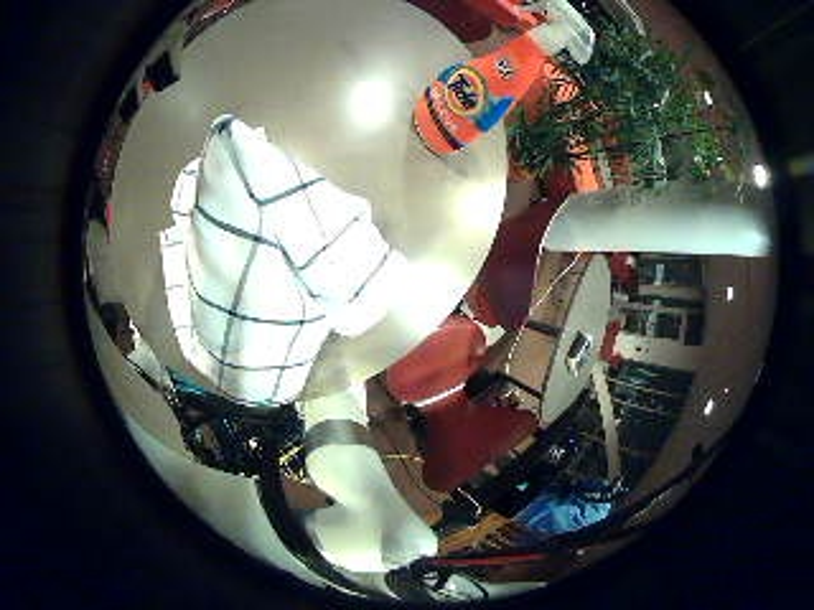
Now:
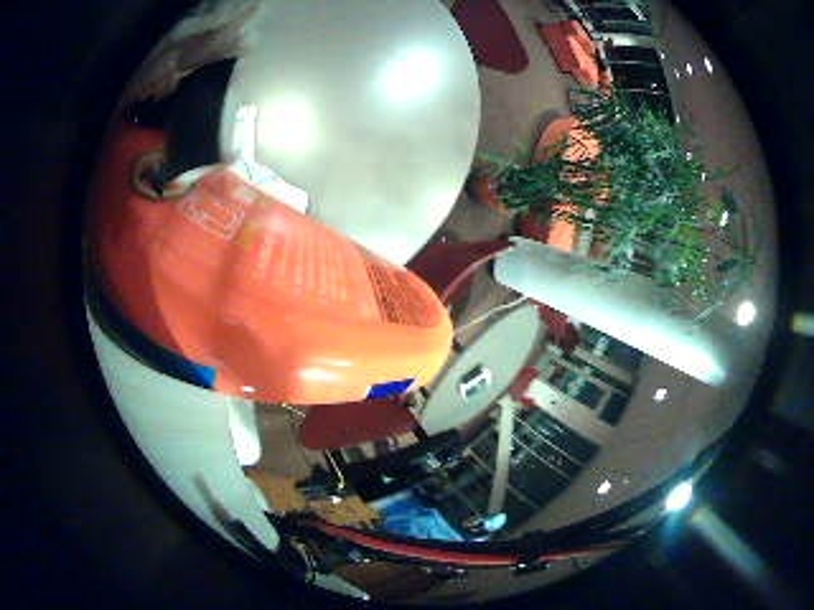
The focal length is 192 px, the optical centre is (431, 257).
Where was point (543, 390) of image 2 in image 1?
[625, 341]
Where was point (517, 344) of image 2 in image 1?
[600, 301]
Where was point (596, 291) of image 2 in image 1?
[645, 213]
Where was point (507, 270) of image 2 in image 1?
[553, 234]
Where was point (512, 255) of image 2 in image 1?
[557, 217]
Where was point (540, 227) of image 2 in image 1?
[566, 178]
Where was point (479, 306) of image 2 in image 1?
[540, 284]
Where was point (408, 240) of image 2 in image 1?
[486, 221]
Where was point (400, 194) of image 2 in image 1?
[460, 174]
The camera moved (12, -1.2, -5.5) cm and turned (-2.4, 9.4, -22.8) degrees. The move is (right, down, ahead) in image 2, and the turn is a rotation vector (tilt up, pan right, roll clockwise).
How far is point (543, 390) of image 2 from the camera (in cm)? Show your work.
Match in image 1: (625, 341)
Lens distortion: too large to triangulate
Depth by eye ~ 372.6 cm
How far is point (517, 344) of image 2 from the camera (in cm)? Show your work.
Match in image 1: (600, 301)
Lens distortion: too large to triangulate
Depth by eye ~ 100.7 cm
